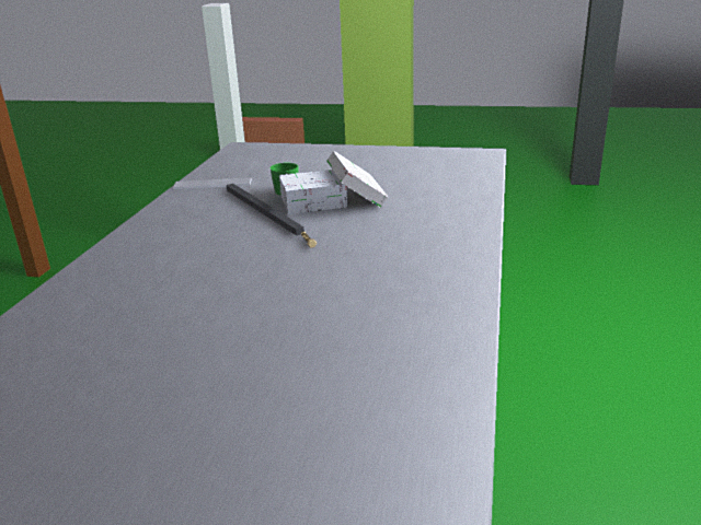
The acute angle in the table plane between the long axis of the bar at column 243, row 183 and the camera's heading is 88°.
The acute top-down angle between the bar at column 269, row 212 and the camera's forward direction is 33°.
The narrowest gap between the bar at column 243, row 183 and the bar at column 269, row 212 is 1.6 cm.
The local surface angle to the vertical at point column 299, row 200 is 0°.
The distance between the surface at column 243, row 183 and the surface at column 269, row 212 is 18.8 cm.
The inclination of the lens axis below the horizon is 26°.
